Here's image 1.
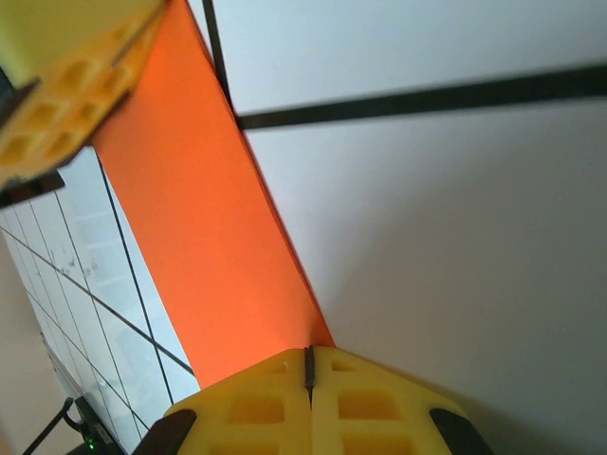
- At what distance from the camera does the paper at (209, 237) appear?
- 111 millimetres
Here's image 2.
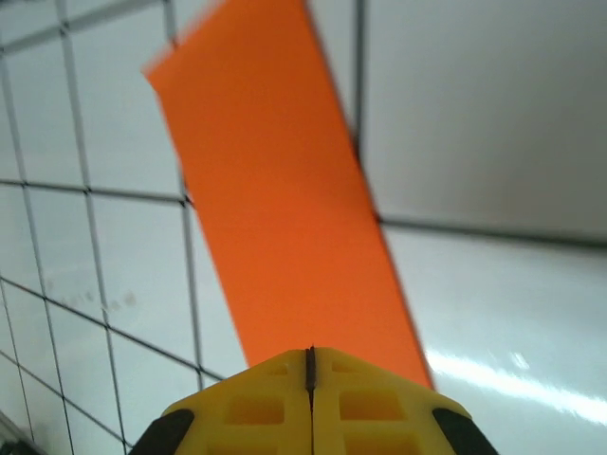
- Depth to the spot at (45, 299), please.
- 329 millimetres
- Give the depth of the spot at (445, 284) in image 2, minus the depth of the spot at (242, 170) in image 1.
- 40 millimetres
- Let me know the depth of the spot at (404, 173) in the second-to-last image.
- 62 millimetres
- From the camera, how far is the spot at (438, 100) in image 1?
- 55 millimetres
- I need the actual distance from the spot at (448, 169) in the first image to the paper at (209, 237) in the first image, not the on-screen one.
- 75 millimetres
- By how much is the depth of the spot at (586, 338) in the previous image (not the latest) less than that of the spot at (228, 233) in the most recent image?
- 133 millimetres
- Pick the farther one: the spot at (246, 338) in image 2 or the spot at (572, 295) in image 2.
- The spot at (246, 338) in image 2
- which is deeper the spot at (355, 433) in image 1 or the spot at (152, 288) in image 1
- The spot at (152, 288) in image 1
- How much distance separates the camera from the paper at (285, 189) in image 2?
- 160 millimetres
